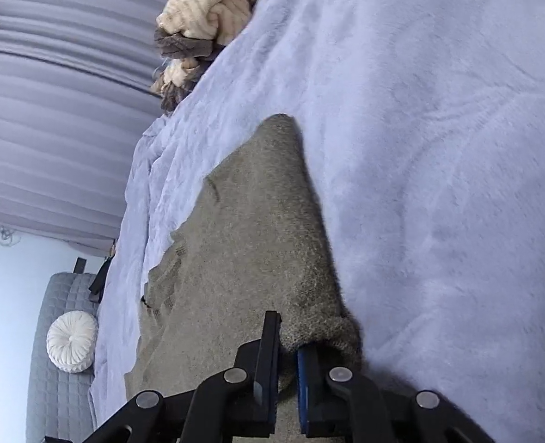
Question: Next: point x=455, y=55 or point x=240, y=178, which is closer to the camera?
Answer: Point x=455, y=55

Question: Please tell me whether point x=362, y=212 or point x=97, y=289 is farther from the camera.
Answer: Point x=97, y=289

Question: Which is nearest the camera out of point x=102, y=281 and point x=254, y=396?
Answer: Point x=254, y=396

